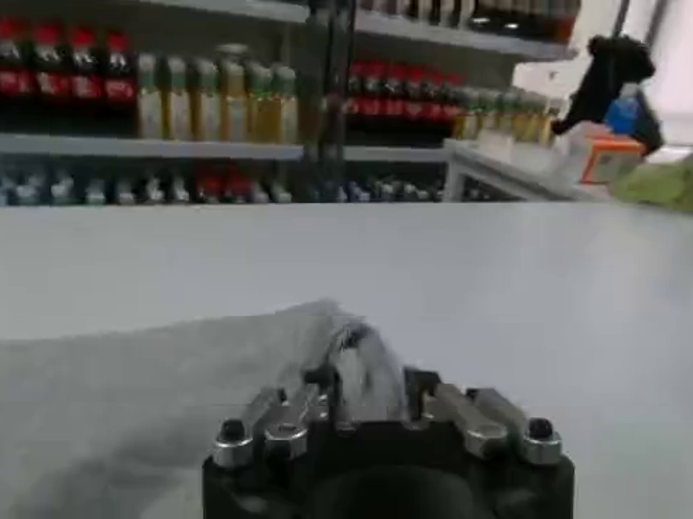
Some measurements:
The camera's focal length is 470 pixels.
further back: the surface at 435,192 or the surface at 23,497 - the surface at 435,192
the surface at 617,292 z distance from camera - 47.4 cm
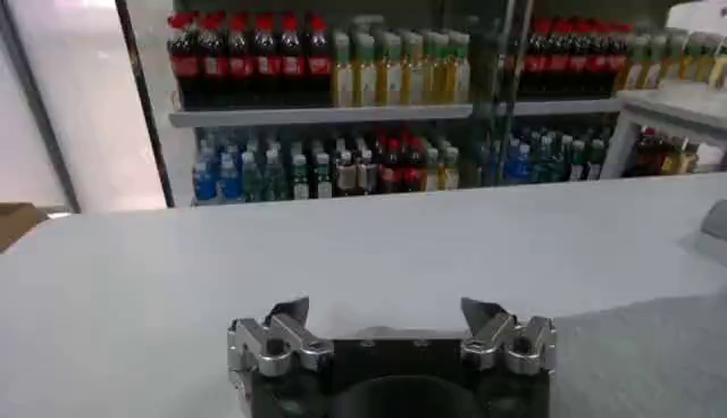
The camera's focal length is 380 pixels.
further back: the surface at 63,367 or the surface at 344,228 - the surface at 344,228
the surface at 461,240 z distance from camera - 34.5 cm
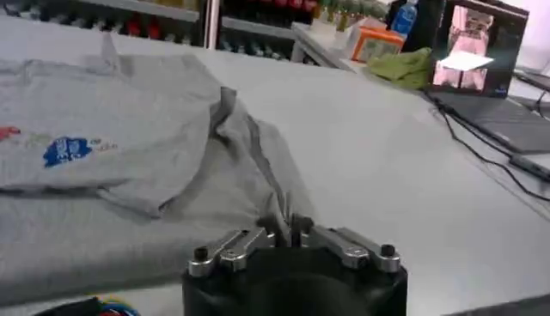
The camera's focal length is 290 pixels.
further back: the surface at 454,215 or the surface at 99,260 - the surface at 454,215
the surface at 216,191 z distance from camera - 26.0 cm
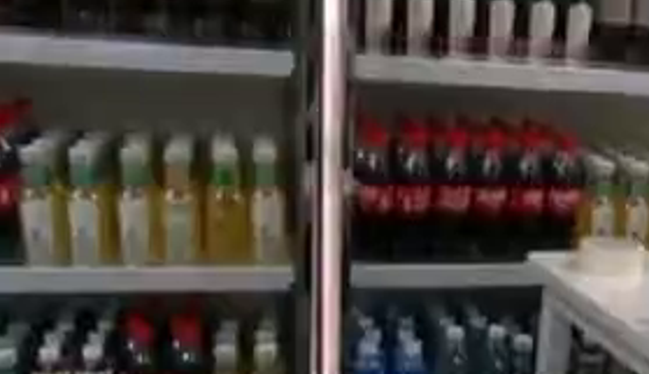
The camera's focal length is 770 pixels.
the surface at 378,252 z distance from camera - 138.9 cm
